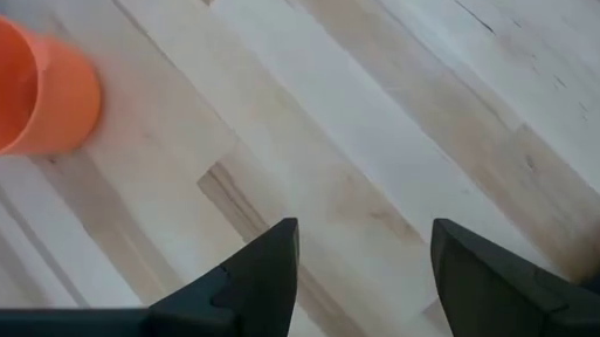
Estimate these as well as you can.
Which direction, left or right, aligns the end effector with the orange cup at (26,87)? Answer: left
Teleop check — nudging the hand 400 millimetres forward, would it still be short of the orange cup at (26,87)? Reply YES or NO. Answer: NO
